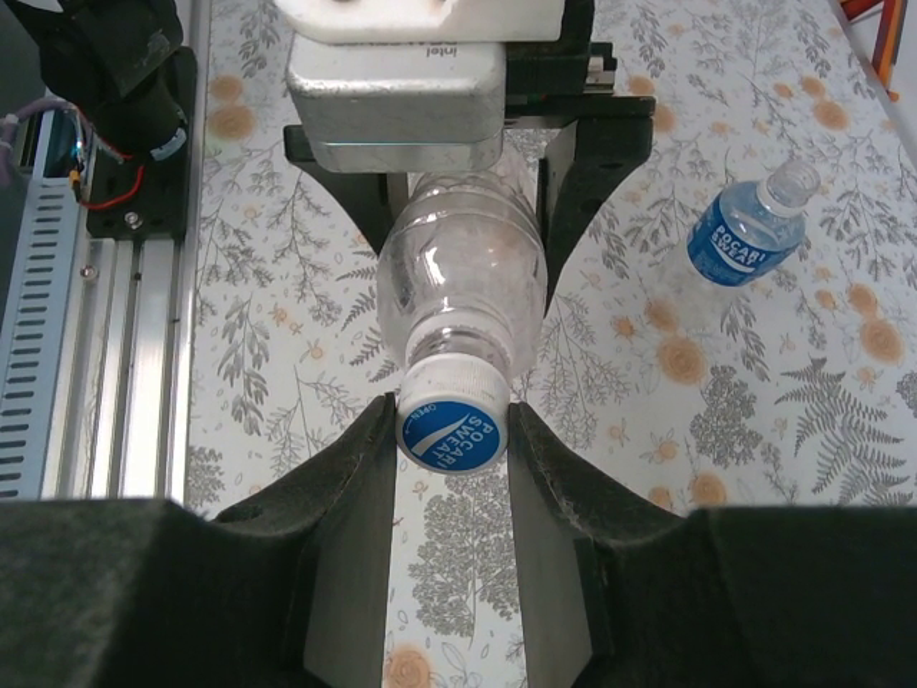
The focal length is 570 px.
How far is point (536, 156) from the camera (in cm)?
52.3
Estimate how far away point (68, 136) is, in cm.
46.8
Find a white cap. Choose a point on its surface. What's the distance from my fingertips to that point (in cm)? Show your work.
Where the fingertips would meet: at (454, 414), depth ~ 14.9 cm
White cap: at (453, 404), depth ~ 13.5 cm
Forward = object depth - fingertip depth = 13.5 - 14.9 = -1.4 cm
Right of the fingertips ~ 0.0 cm
Down from the fingertips ~ -0.4 cm
Distance = sqrt(forward**2 + right**2 + down**2) = sqrt((-1.4)**2 + 0.0**2 + (-0.4)**2) = 1.5 cm
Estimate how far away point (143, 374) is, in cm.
40.1
